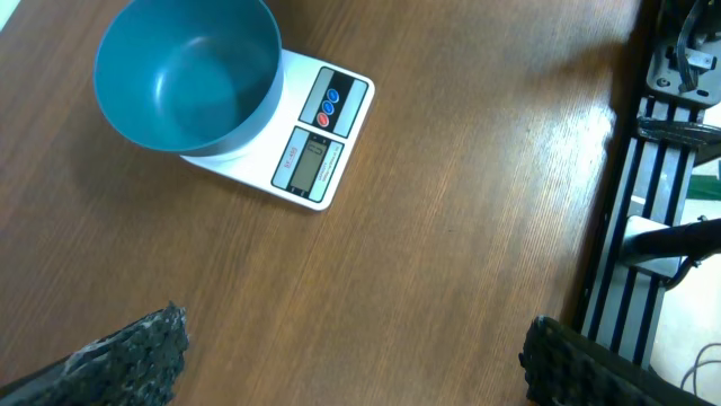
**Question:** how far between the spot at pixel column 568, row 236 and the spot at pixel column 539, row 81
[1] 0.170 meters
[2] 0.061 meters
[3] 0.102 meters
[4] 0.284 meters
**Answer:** 1

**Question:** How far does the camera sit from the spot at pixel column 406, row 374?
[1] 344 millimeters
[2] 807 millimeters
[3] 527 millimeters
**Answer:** 1

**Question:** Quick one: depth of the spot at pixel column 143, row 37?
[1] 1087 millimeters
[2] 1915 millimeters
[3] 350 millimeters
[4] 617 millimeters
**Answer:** 3

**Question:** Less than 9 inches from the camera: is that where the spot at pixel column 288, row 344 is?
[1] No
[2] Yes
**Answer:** 1

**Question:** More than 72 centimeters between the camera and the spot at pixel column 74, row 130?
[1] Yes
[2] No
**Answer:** 2

